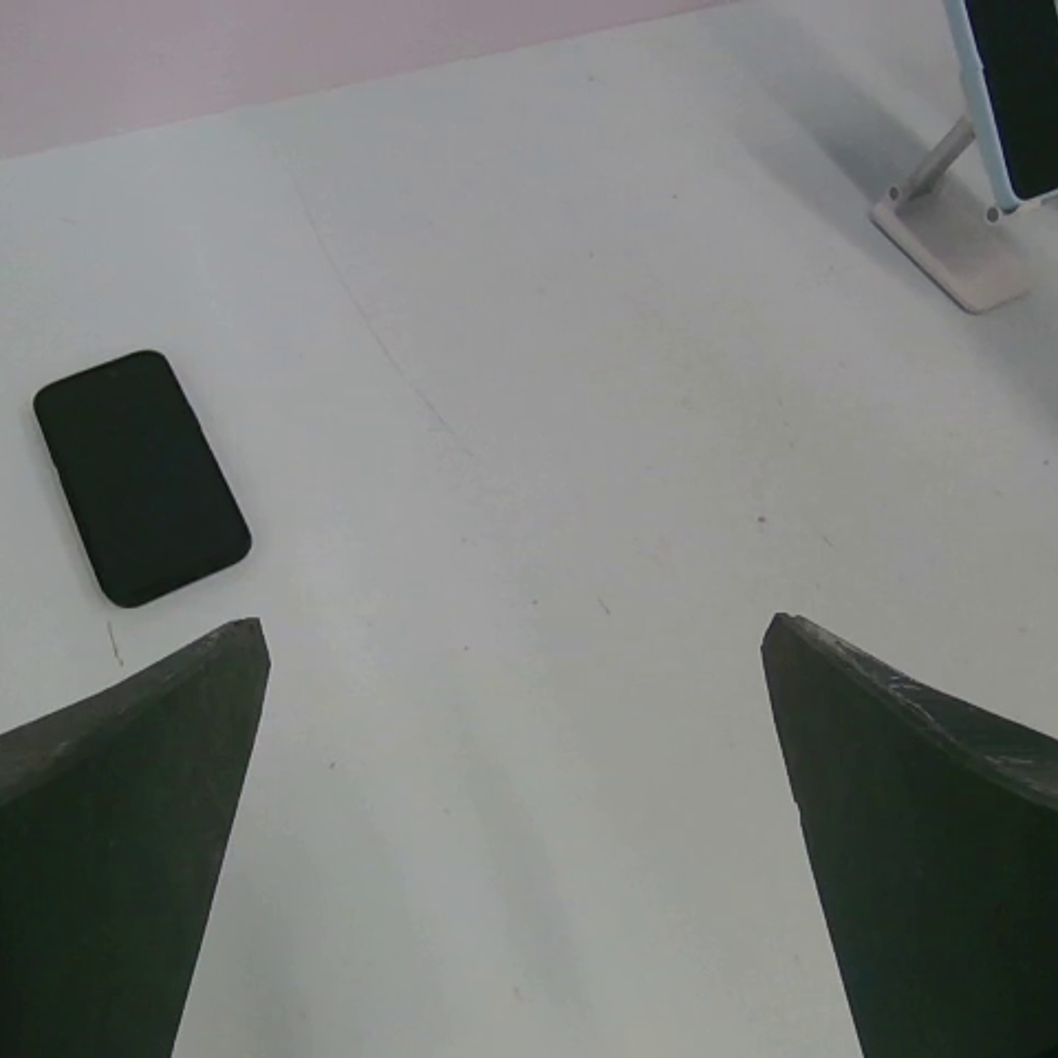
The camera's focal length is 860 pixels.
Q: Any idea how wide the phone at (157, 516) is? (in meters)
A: 0.075 m
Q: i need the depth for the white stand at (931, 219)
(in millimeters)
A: 599 mm
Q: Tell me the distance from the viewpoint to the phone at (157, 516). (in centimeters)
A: 43.6 cm
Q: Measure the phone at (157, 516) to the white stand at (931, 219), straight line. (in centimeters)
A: 54.2 cm
